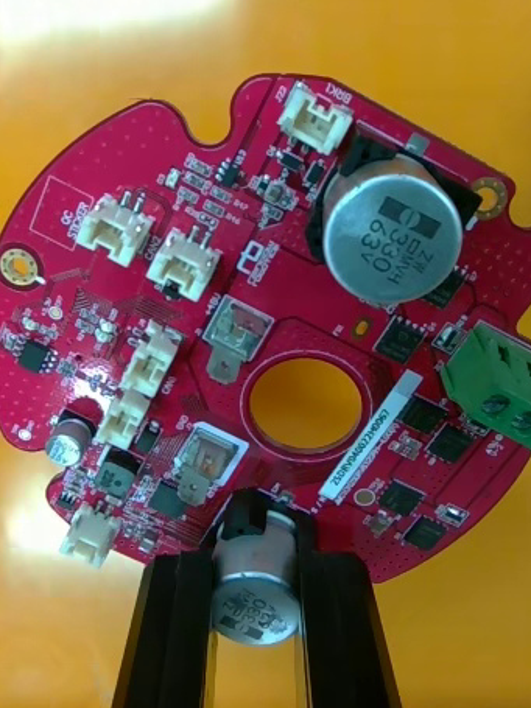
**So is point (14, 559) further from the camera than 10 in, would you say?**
nope

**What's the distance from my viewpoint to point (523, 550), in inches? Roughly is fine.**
It's roughly 6 in from the lens.

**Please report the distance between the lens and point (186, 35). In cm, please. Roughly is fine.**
11 cm or so.

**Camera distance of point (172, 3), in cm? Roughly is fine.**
Maybe 11 cm.

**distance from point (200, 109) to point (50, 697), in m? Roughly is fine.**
Roughly 0.16 m in a straight line.

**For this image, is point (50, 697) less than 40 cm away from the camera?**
yep

